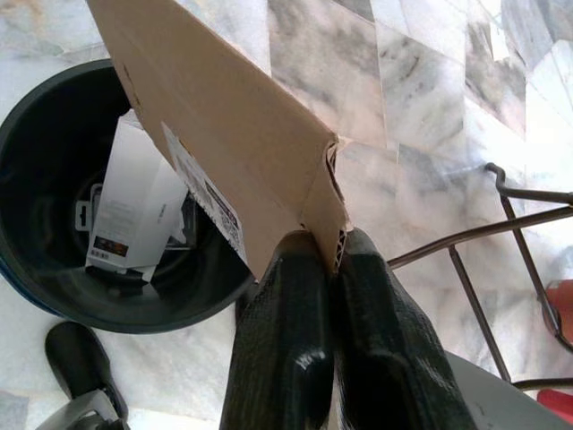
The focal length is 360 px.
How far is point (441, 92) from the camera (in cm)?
102.0
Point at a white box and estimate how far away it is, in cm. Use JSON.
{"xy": [130, 210], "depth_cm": 49.8}
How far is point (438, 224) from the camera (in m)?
0.959
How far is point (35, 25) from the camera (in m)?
0.616
